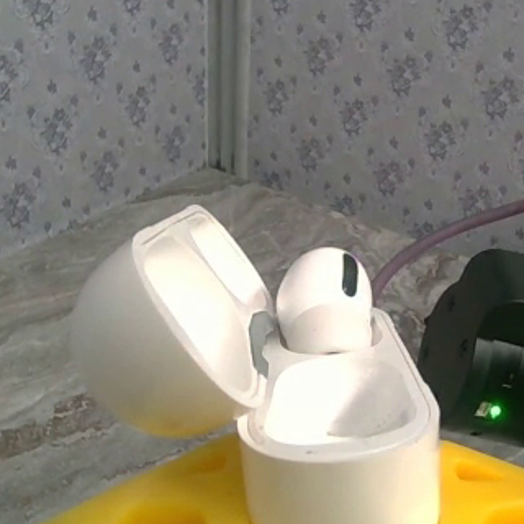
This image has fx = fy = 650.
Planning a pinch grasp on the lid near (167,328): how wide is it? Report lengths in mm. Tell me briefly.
Maybe 20 mm.
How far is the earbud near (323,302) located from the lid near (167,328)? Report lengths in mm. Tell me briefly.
Straight line: 36 mm.
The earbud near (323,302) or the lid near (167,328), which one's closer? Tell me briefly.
The lid is nearer the lens.
